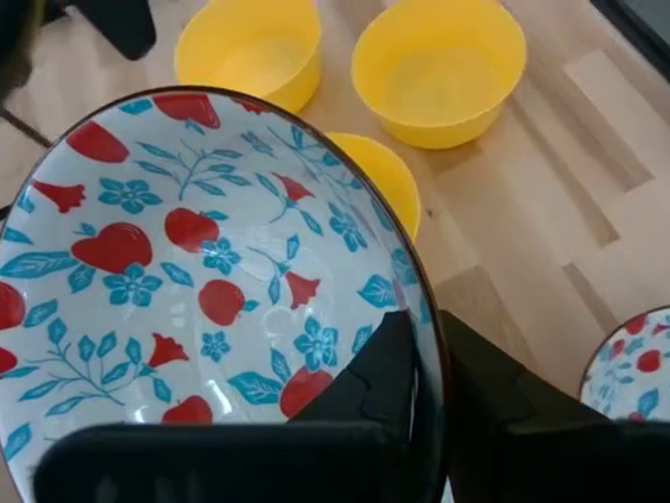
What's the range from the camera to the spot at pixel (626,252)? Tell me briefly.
Somewhere near 26.8 centimetres.
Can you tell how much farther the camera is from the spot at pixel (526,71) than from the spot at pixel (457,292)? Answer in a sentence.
It's 4.7 centimetres deeper.
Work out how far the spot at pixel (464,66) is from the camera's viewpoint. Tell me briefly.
Roughly 34.2 centimetres from the viewpoint.
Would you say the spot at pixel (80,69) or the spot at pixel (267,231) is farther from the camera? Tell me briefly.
The spot at pixel (80,69), I'd say.
